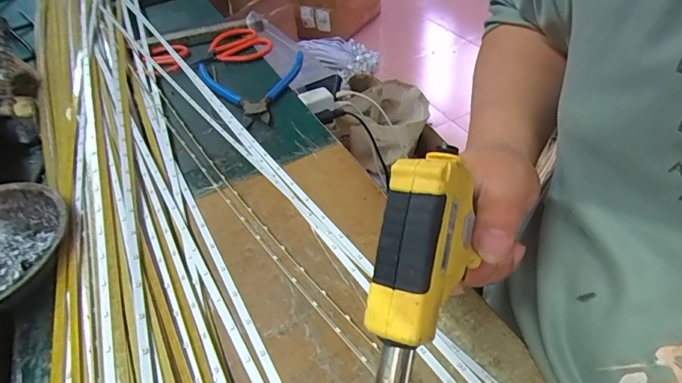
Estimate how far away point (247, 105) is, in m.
0.489
